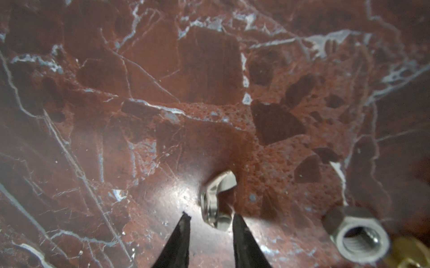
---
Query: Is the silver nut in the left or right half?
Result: Right
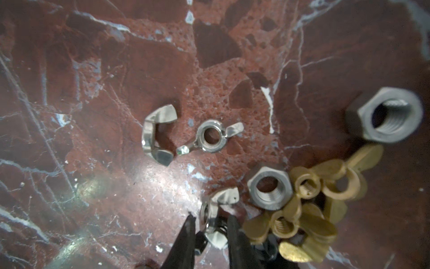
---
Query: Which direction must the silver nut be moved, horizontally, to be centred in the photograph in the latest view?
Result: Left
